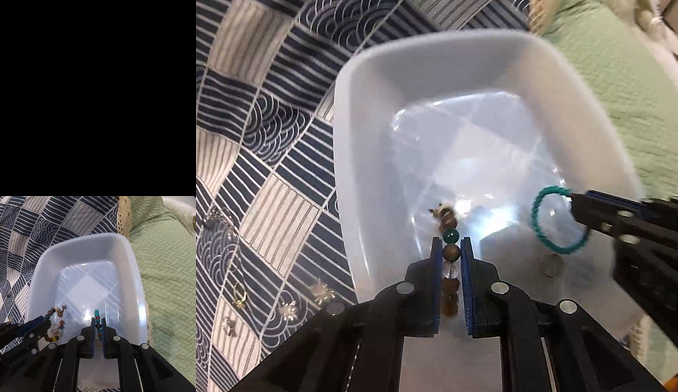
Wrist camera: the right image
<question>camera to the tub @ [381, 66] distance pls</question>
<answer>about 17.5 centimetres</answer>
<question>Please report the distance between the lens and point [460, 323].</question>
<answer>about 16.2 centimetres</answer>
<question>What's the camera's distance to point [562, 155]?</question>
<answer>about 19.6 centimetres</answer>
